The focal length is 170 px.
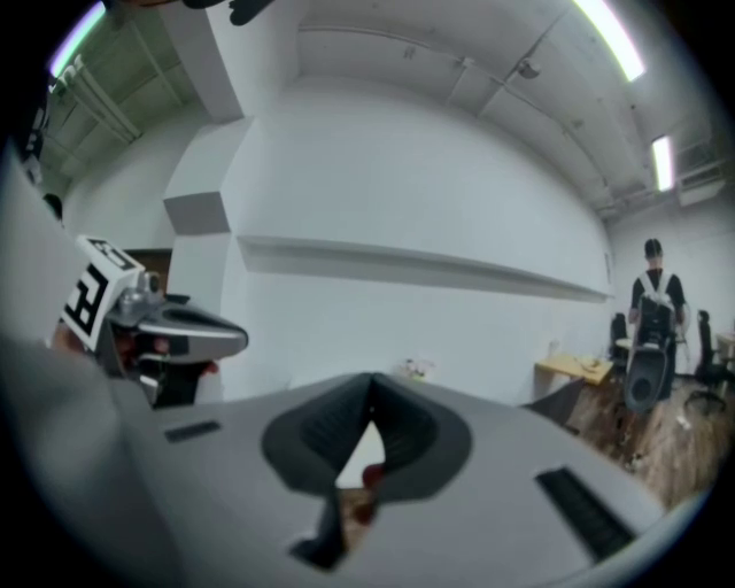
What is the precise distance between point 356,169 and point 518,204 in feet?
4.305

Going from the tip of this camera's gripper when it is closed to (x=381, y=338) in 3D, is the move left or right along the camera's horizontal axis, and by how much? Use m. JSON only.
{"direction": "right", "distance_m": 0.075}

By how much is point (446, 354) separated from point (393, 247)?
2.511 ft

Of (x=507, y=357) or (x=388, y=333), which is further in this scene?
(x=507, y=357)

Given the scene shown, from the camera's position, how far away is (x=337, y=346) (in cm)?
93.4

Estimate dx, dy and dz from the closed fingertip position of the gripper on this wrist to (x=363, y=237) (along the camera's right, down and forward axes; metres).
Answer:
(-0.025, -0.314, 0.724)

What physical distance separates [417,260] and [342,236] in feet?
1.646

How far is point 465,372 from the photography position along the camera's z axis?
106.1 centimetres

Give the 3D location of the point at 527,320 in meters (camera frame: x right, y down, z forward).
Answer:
(1.396, 0.275, 1.207)

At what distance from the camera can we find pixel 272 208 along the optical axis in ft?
2.518

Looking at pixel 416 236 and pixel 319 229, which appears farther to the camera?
pixel 416 236

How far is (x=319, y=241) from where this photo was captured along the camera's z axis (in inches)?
32.68

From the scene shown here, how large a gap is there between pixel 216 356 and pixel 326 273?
85.6 centimetres

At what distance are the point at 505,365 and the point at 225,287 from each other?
1.962 meters

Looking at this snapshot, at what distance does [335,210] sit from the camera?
818mm

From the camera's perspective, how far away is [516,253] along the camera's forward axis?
1.011m

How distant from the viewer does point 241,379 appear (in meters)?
0.823

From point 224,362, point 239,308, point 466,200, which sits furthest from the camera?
point 466,200

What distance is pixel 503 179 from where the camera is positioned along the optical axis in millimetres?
1074

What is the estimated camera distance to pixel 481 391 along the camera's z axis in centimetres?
107.8

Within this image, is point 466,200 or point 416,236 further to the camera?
point 466,200

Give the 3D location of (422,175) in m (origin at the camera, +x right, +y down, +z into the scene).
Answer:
(0.319, -0.707, 0.926)

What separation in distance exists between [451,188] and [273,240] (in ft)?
3.626

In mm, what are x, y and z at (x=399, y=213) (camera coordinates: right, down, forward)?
(155, -412, 874)

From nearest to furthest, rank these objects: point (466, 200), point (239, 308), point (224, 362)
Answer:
point (224, 362)
point (239, 308)
point (466, 200)

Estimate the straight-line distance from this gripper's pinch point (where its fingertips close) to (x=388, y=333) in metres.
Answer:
0.911

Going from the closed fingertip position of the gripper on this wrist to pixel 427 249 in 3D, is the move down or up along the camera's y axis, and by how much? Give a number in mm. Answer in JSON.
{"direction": "up", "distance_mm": 268}
